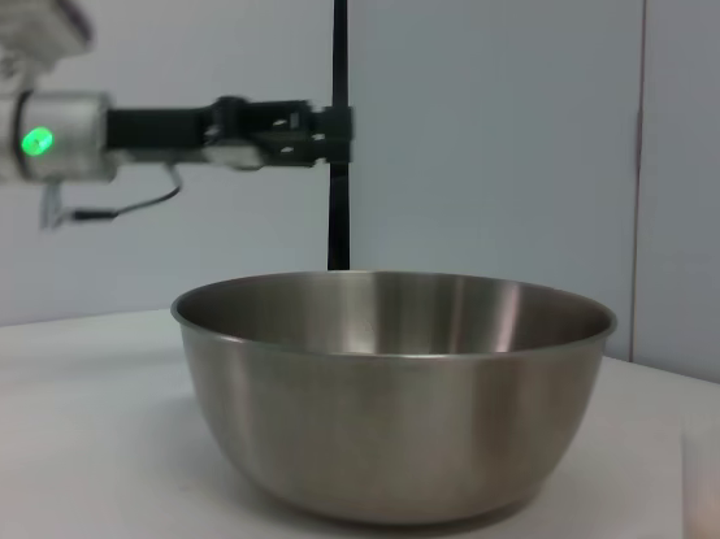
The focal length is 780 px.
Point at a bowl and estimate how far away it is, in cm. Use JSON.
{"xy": [372, 396], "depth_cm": 30.3}
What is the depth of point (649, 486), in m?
0.408
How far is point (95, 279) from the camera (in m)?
0.841
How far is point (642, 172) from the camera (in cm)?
64.8
